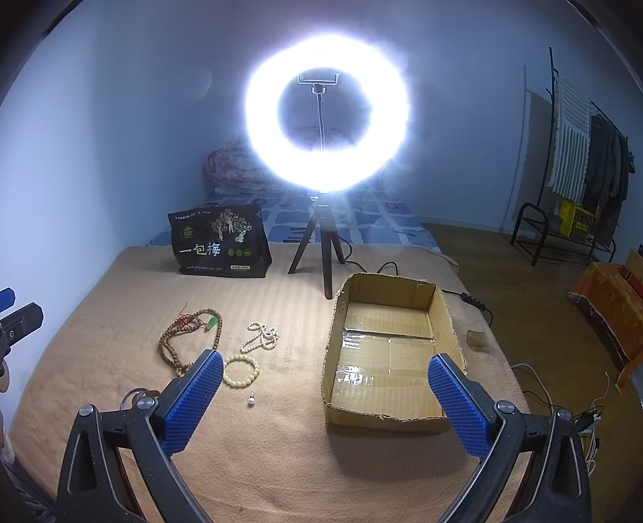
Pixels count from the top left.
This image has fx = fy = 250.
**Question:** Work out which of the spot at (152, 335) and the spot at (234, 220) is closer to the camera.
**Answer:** the spot at (152, 335)

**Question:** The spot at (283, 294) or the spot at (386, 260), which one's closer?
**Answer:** the spot at (283, 294)

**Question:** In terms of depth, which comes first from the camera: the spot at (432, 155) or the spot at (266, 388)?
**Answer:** the spot at (266, 388)

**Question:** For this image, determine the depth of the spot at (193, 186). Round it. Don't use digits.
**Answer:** forty inches

